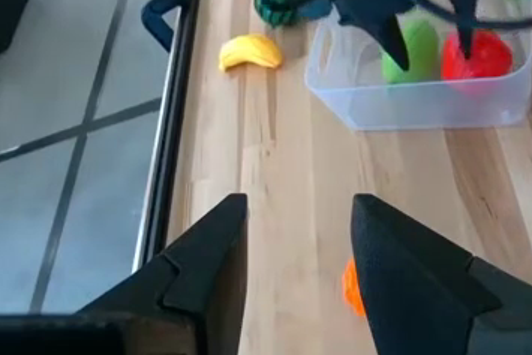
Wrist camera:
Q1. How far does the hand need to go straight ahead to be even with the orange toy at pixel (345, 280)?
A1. 25.6 centimetres

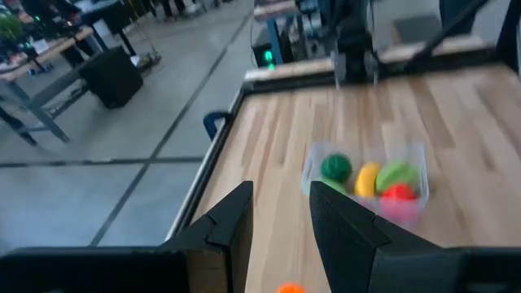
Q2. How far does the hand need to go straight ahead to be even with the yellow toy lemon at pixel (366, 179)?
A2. 34.0 centimetres

